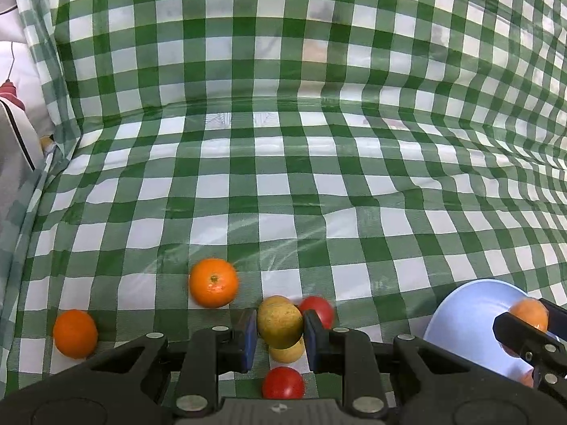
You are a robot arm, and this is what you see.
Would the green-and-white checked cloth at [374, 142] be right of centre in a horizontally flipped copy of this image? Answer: no
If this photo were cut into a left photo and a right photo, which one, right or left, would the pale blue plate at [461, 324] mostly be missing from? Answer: left
